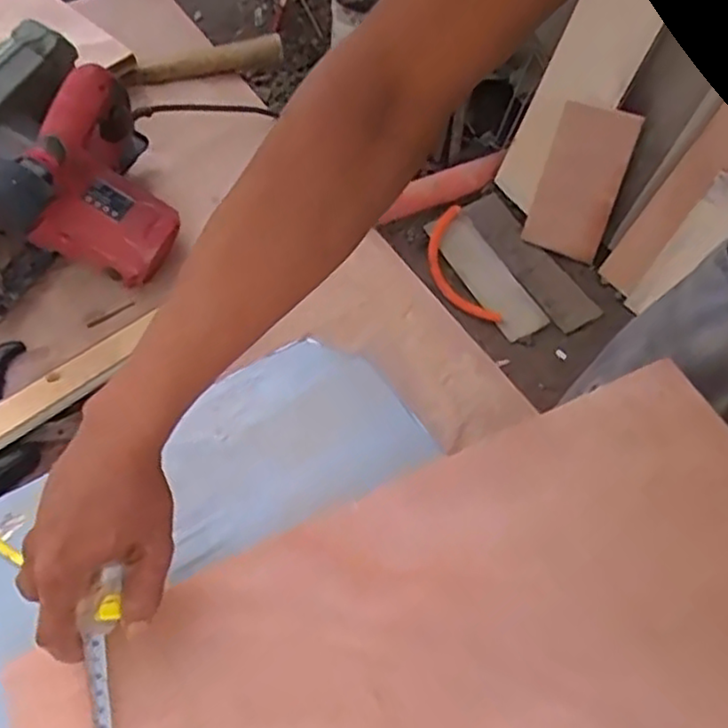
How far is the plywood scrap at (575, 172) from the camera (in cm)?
143.4
